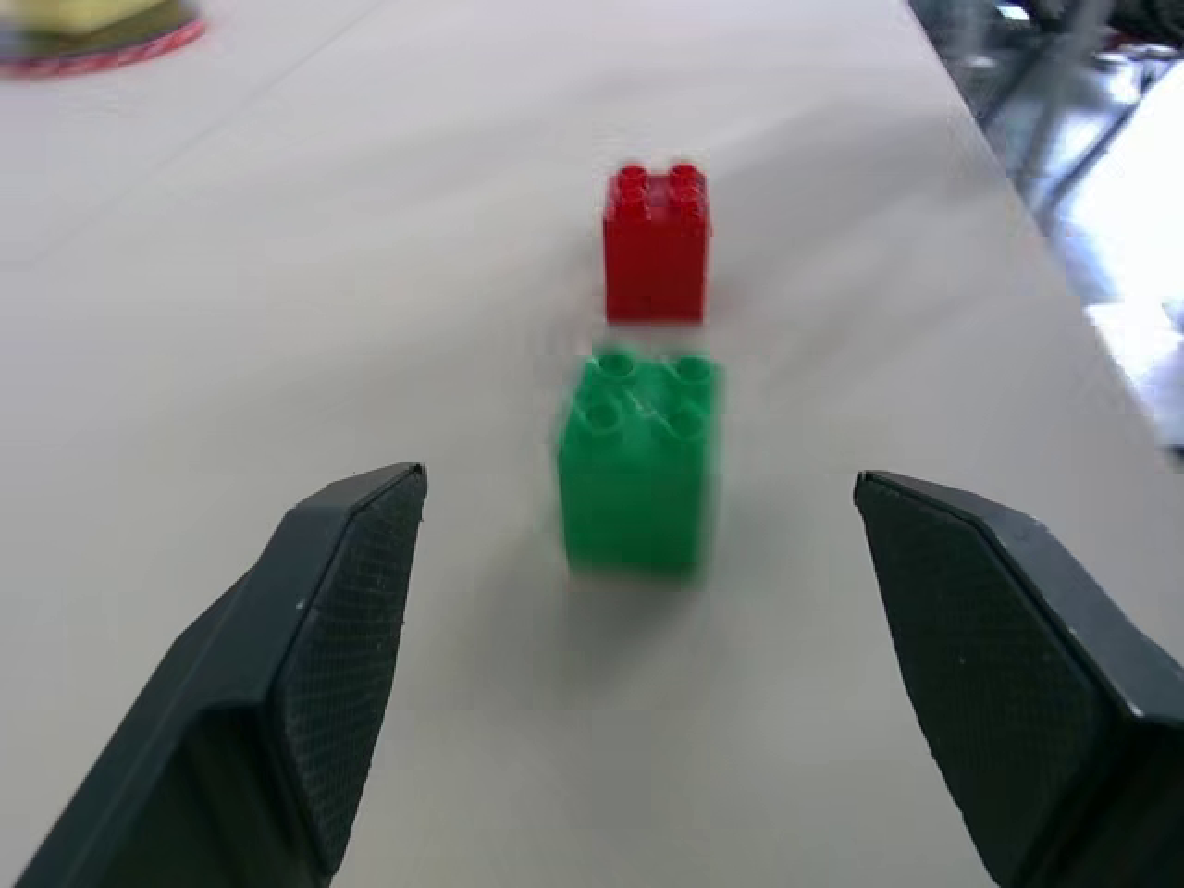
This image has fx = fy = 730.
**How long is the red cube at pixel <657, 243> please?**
Approximately 5.1 centimetres.

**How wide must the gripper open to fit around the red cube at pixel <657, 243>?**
I'd estimate 3.3 centimetres.

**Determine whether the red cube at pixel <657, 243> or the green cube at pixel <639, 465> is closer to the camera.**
That's the green cube.

